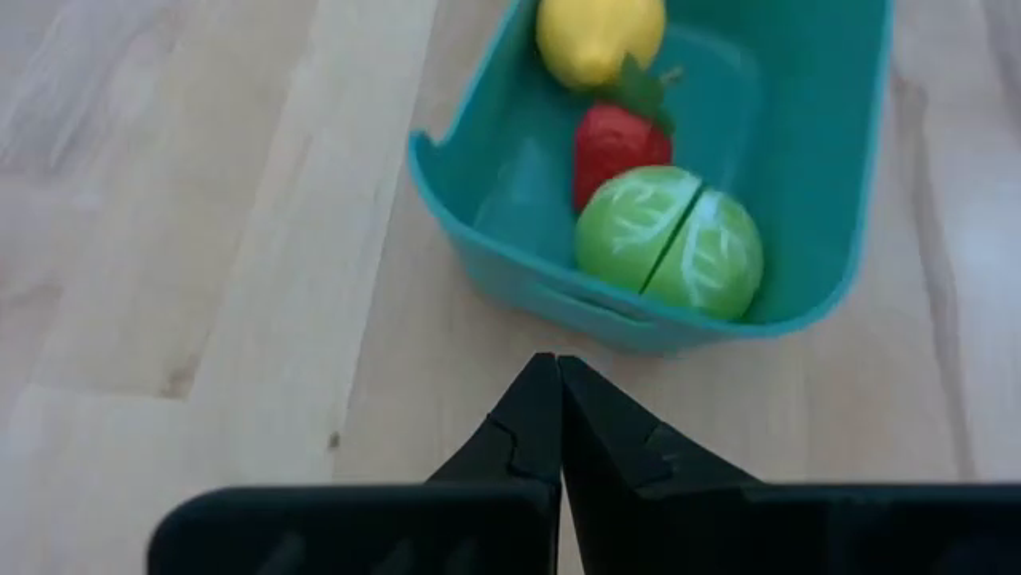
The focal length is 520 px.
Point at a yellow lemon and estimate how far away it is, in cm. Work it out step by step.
Position in the image: (591, 31)
Opposite edges: (538, 44), (659, 44)
Size in pixels = 659 - 538 = 121 px
Actual size ~ 4.0 cm
Distance = focal length * actual size / size in pixels = 520 * 4.0 / 121 = 17.2 cm
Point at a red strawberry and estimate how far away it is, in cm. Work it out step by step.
Position in the image: (622, 136)
Opposite edges: (577, 132), (670, 141)
Size in pixels = sqrt((670 - 577)**2 + (141 - 132)**2) = 93 px
Actual size ~ 2.9 cm
Distance = focal length * actual size / size in pixels = 520 * 2.9 / 93 = 16.2 cm
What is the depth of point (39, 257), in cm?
15.9
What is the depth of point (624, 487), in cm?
6.2
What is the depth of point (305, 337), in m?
0.16
